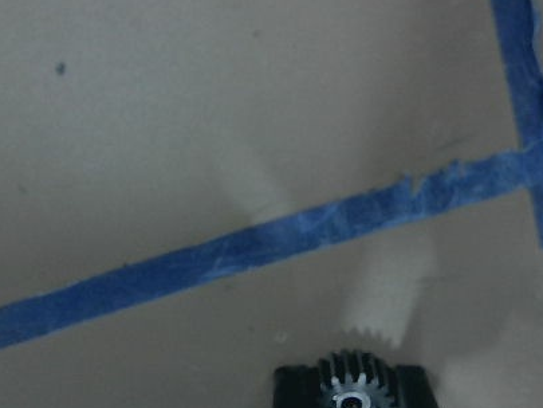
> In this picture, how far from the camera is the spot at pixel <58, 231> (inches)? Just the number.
5.6
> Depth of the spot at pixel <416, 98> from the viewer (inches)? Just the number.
5.2
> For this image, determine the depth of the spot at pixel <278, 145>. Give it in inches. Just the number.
5.4
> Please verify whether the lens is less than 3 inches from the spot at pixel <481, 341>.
No
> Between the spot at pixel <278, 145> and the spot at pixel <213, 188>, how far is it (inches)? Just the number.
0.7
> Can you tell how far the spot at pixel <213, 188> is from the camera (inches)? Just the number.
5.5
